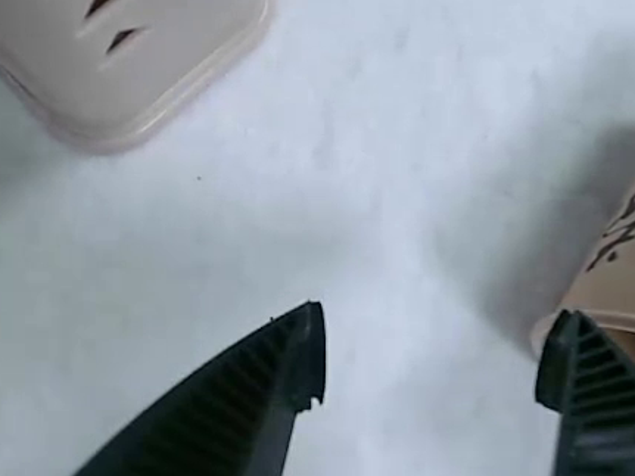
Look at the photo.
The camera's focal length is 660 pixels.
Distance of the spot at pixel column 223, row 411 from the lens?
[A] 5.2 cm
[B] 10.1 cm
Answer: B
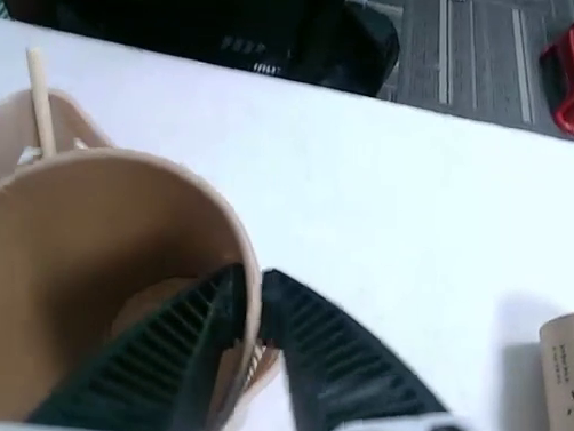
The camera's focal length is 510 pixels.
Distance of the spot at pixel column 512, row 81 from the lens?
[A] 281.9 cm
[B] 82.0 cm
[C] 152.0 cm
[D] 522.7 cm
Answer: C
